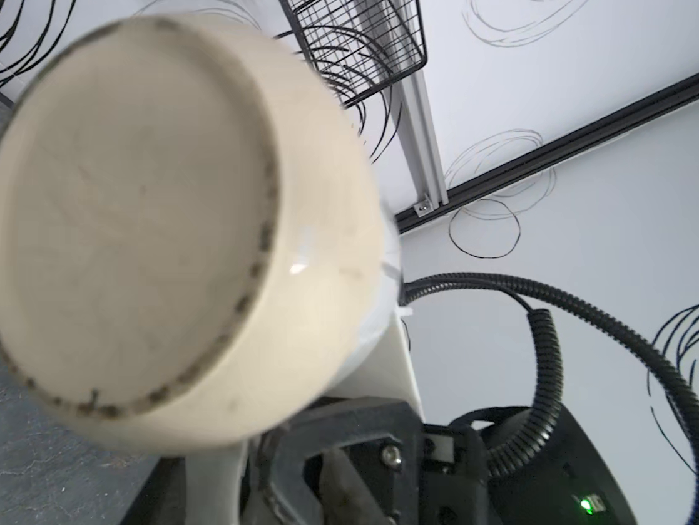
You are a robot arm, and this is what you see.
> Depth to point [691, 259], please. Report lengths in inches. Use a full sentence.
Judging by eye, point [691, 259] is 30.2 in from the camera.
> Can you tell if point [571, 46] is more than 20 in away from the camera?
Yes
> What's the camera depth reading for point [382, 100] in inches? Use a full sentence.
Measured from the camera, point [382, 100] is 25.3 in away.
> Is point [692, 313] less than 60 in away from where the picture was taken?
Yes
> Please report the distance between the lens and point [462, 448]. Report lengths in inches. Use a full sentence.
Relative to the camera, point [462, 448] sits at a depth of 7.2 in.
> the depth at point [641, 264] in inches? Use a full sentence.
The depth of point [641, 264] is 30.8 in.
